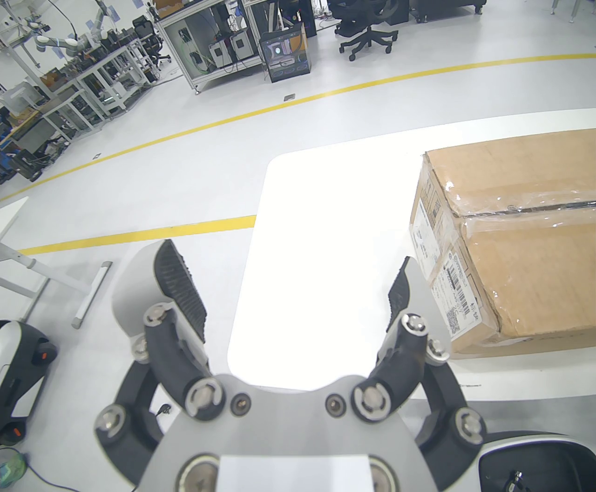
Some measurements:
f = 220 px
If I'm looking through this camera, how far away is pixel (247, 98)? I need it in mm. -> 2186
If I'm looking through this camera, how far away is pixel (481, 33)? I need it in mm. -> 1958
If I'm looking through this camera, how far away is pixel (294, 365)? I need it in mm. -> 319
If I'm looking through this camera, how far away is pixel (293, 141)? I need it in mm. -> 1627
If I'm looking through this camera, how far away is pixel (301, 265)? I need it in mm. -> 398
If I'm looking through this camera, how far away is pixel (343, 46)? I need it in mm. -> 2245
